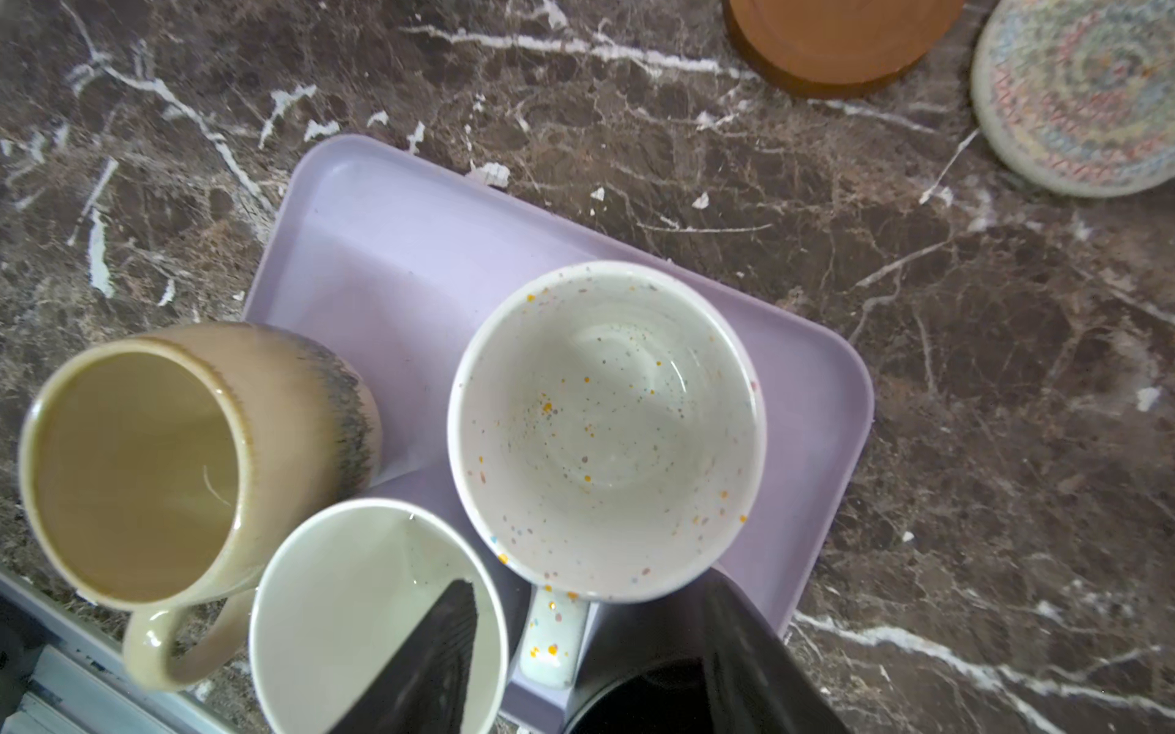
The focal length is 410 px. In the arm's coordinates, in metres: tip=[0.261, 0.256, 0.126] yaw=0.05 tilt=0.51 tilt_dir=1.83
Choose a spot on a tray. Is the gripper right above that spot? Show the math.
Tray: at (401, 248)
Spot straight below the gripper: (593, 534)
Error right in the image ≈ -0.108 m
Error up in the image ≈ 0.114 m
Image right, in the arm's axes = (cos(yaw), sin(yaw)) = (cos(0.05), sin(0.05)) = (0.999, 0.050)
Image up, in the arm's axes = (-sin(yaw), cos(yaw)) = (-0.050, 0.999)
Move = error right × image right + error up × image up = -0.108 × (0.999, 0.050) + 0.114 × (-0.050, 0.999) = (-0.114, 0.108) m
New position = tip + move = (0.261, 0.256) + (-0.114, 0.108) = (0.147, 0.364) m
Distance to move = √((-0.114)² + 0.108²) = 0.157 m
Lined up (within 0.02 m)? 0.157 ≥ 0.02, so no
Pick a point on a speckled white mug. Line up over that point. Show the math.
Speckled white mug: at (609, 421)
Spot straight below the gripper: (593, 534)
Error right in the image ≈ 0.002 m
Error up in the image ≈ 0.028 m
Image right, in the arm's axes = (cos(yaw), sin(yaw)) = (cos(0.05), sin(0.05)) = (0.999, 0.050)
Image up, in the arm's axes = (-sin(yaw), cos(yaw)) = (-0.050, 0.999)
Move = error right × image right + error up × image up = 0.002 × (0.999, 0.050) + 0.028 × (-0.050, 0.999) = (0.001, 0.028) m
New position = tip + move = (0.261, 0.256) + (0.001, 0.028) = (0.262, 0.284) m
Distance to move = √(0.001² + 0.028²) = 0.028 m
Lined up to begin with (within 0.02 m)? 0.028 ≥ 0.02, so no
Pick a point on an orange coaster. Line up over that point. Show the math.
Orange coaster: at (826, 49)
Spot straight below the gripper: (593, 534)
Error right in the image ≈ 0.106 m
Error up in the image ≈ 0.192 m
Image right, in the arm's axes = (cos(yaw), sin(yaw)) = (cos(0.05), sin(0.05)) = (0.999, 0.050)
Image up, in the arm's axes = (-sin(yaw), cos(yaw)) = (-0.050, 0.999)
Move = error right × image right + error up × image up = 0.106 × (0.999, 0.050) + 0.192 × (-0.050, 0.999) = (0.096, 0.197) m
New position = tip + move = (0.261, 0.256) + (0.096, 0.197) = (0.357, 0.453) m
Distance to move = √(0.096² + 0.197²) = 0.219 m
Lined up to begin with (within 0.02 m)? 0.219 ≥ 0.02, so no
